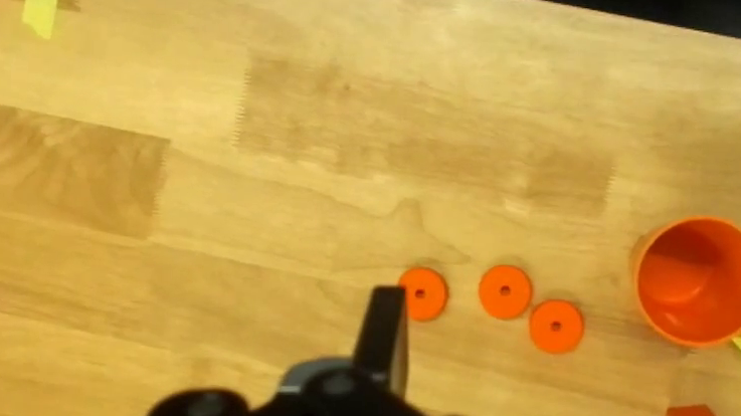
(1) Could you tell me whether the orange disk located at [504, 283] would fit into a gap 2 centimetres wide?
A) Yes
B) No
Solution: B
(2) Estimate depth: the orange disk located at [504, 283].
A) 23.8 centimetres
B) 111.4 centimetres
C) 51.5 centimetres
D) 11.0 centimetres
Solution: C
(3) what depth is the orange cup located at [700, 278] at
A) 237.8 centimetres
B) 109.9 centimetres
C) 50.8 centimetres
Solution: C
